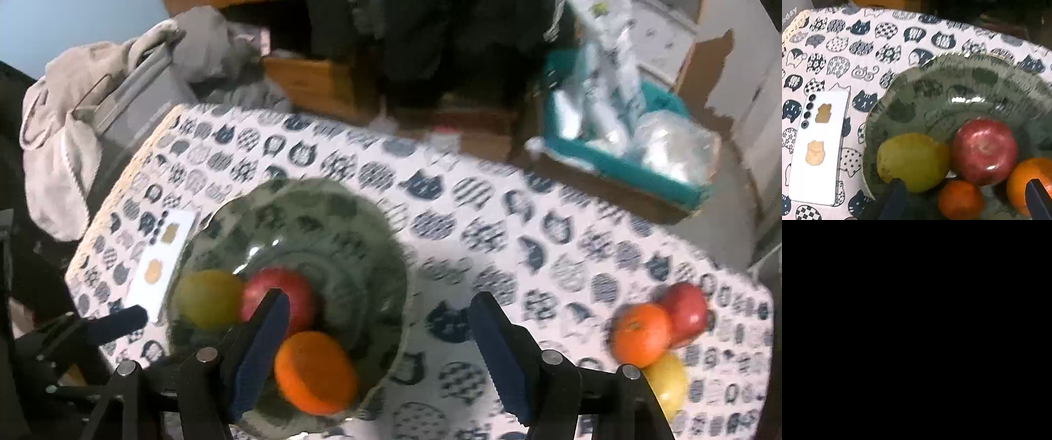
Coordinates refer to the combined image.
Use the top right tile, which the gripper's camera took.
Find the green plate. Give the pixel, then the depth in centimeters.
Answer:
(933, 89), 29.0 centimeters

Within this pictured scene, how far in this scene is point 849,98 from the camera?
0.292 m

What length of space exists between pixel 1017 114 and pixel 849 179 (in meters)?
0.239

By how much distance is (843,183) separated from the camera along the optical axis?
0.231m

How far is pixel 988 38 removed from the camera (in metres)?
0.311

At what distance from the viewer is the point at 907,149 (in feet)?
0.616

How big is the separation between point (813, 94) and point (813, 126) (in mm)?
54

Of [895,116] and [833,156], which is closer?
[833,156]

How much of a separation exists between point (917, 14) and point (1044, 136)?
28.9cm

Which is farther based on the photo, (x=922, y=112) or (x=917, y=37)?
(x=917, y=37)

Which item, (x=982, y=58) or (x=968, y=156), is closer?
(x=968, y=156)

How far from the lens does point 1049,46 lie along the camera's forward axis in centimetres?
49.4

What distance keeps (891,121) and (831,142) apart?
8.6 cm

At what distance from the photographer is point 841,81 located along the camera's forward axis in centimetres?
30.5

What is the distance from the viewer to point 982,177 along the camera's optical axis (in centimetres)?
17.5

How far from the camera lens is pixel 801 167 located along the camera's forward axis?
9.14 inches

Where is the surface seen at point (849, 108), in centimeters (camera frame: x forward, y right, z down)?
(28.4, -9.9, -0.3)

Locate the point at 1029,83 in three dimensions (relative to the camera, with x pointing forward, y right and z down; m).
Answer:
(0.240, 0.148, -0.038)
